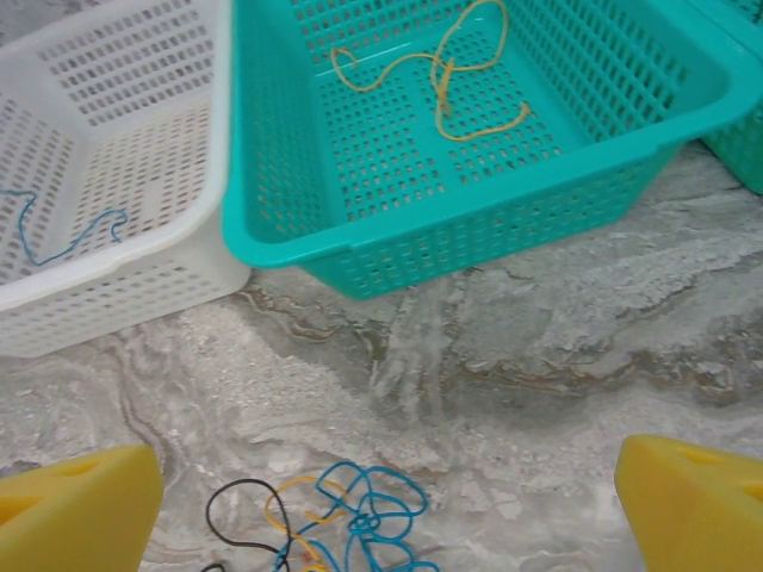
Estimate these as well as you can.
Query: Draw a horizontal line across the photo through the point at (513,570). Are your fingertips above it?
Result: Yes.
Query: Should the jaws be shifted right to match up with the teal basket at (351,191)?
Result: No.
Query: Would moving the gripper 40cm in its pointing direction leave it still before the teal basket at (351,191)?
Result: No.
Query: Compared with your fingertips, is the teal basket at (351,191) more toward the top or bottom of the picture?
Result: Top.
